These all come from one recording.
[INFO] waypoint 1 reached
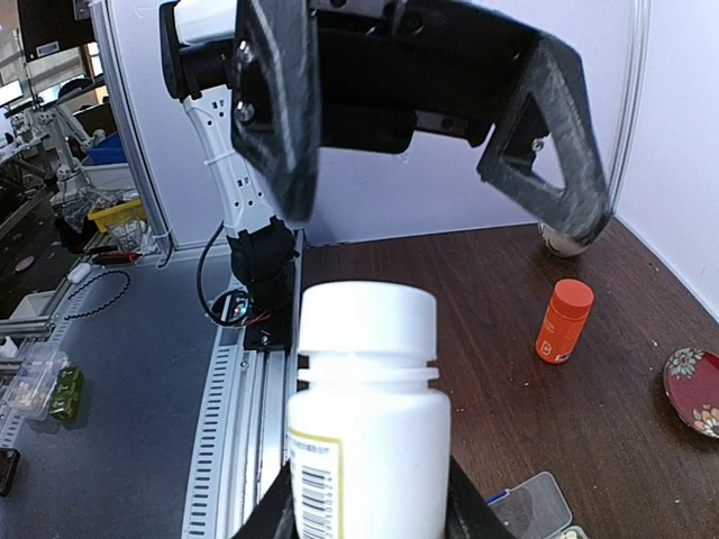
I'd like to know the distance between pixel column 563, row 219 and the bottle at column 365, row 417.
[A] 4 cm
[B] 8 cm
[B]
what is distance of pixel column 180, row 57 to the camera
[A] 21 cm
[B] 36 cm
[B]
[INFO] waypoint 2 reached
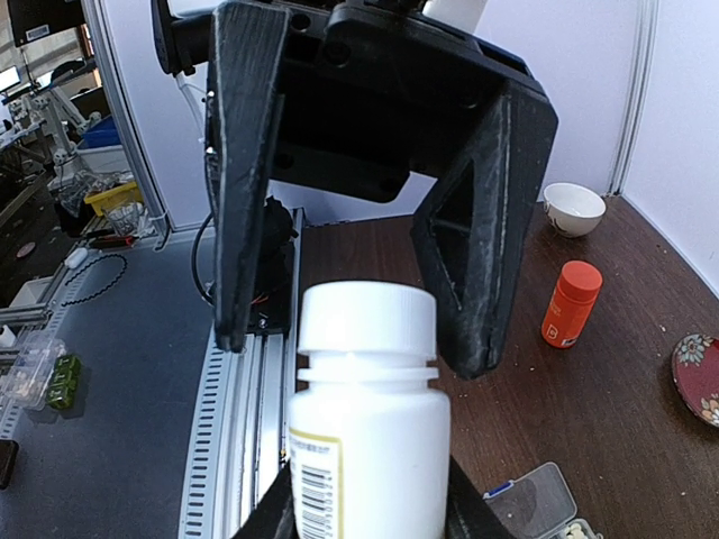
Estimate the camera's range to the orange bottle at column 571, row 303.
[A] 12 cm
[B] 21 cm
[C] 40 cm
[C]
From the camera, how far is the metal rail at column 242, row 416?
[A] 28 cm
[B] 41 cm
[B]
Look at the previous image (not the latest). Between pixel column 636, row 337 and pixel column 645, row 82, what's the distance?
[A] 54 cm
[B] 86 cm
[A]
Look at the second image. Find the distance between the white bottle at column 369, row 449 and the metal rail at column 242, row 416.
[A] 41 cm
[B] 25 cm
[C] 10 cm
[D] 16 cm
[A]
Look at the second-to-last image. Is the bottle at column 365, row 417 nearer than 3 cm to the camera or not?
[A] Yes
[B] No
[B]
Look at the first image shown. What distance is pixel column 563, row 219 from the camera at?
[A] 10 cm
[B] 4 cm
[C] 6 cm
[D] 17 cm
[A]
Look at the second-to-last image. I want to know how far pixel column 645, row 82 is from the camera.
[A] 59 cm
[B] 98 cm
[A]
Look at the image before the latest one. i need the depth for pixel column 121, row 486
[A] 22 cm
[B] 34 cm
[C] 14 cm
[B]
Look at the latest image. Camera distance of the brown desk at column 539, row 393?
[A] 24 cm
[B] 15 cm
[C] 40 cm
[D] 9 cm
[C]
